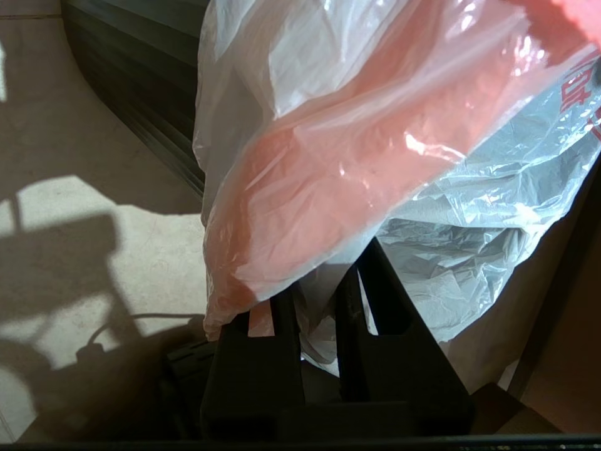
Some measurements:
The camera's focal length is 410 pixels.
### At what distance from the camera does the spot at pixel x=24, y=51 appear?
about 0.288 meters

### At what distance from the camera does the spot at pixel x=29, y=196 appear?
about 0.329 meters

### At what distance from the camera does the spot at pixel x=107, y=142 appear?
about 0.349 meters

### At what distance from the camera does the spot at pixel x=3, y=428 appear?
about 0.399 meters

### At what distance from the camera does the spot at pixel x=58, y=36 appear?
about 0.297 meters

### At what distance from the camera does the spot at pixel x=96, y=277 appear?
about 0.393 meters

